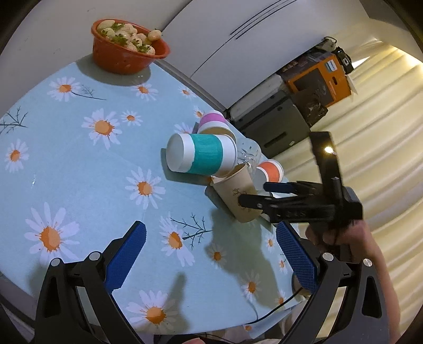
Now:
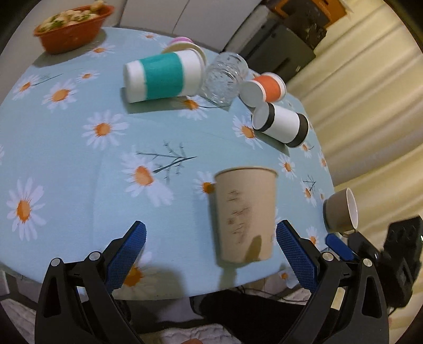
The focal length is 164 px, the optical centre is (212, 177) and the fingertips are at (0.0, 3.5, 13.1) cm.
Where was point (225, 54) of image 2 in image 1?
[248, 141]
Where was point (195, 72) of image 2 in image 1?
[229, 163]
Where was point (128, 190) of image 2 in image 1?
[163, 250]
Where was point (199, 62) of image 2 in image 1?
[234, 154]
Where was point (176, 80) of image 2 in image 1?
[213, 166]
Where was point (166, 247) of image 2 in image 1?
[185, 297]
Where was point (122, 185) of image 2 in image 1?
[158, 244]
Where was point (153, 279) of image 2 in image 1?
[173, 319]
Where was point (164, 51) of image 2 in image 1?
[207, 130]
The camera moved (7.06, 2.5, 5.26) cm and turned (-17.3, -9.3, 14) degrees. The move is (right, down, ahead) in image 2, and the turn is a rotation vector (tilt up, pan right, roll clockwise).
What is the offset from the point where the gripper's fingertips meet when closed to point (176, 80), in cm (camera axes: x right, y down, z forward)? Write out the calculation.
Match in image 1: (213, 166)
Lens distortion: too large to triangulate
Depth by eye ~ 16.7 cm
Right of the camera ~ -4.2 cm
Down from the camera ~ -11.5 cm
From the fingertips = (right, down, depth) - fingertips = (-4.2, -11.5, 16.7) - (0.0, 3.5, 13.1) = (-4.2, -15.0, 3.6) cm
Between the fingers? no
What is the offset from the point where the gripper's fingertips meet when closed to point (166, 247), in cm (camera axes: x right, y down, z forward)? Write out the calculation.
Match in image 1: (185, 297)
Lens distortion: too large to triangulate
Depth by eye ~ 14.3 cm
Right of the camera ~ -4.4 cm
Down from the camera ~ 6.7 cm
From the fingertips = (right, down, depth) - fingertips = (-4.4, 6.7, 14.3) - (0.0, 3.5, 13.1) = (-4.4, 3.2, 1.2) cm
Between the fingers? no
